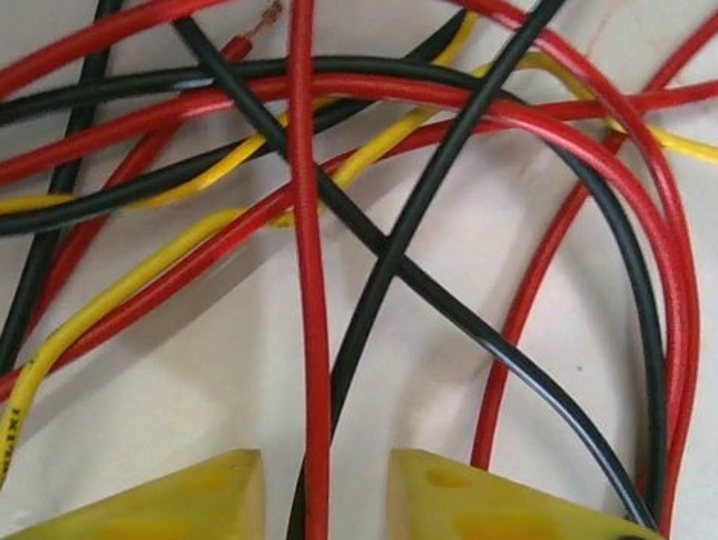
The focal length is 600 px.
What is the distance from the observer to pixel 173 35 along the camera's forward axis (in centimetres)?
9.0

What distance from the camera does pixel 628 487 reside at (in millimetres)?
108

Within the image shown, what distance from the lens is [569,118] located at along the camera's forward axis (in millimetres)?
102

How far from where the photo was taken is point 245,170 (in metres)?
0.095

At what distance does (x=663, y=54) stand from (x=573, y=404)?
6.6 cm

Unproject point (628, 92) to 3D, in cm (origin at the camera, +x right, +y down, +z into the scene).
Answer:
(4.9, -3.2, 11.2)

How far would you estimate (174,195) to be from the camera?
0.087 meters

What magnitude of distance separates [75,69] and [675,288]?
10.9 cm

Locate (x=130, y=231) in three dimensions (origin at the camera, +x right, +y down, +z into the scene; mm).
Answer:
(-36, -6, 91)

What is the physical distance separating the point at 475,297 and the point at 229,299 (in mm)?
43

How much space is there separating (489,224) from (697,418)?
5.9cm

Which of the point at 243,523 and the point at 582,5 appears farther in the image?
the point at 582,5

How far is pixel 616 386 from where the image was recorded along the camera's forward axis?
11.7cm

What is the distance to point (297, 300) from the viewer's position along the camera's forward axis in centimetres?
9.9

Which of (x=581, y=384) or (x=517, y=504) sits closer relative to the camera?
(x=517, y=504)

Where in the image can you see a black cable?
[353, 351]

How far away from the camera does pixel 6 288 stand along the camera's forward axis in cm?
8.7
